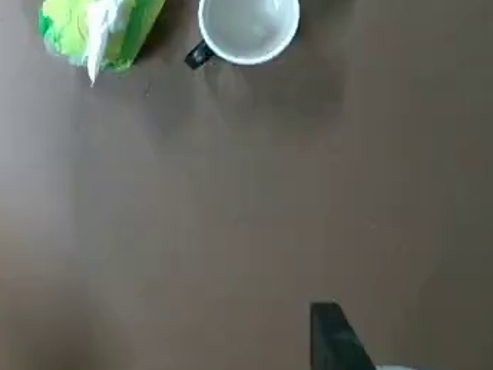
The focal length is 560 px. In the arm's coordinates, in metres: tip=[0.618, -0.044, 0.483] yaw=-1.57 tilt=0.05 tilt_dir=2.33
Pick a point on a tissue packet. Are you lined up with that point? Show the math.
Tissue packet: at (96, 20)
Going straight down, the gripper lands at: (191, 100)
Error right in the picture ≈ -0.088 m
Error up in the picture ≈ 0.088 m
Picture right, in the arm's axes = (cos(yaw), sin(yaw)) = (cos(-1.57), sin(-1.57)) = (0.001, -1.000)
Picture up, in the arm's axes = (-sin(yaw), cos(yaw)) = (1.000, 0.001)
Move = error right × picture right + error up × picture up = -0.088 × (0.001, -1.000) + 0.088 × (1.000, 0.001) = (0.088, 0.088) m
Target = tip + move = (0.618, -0.044) + (0.088, 0.088) = (0.706, 0.044) m
Length of the move = √(0.088² + 0.088²) = 0.124 m
Lined up (within 0.02 m)? 0.124 ≥ 0.02, so no
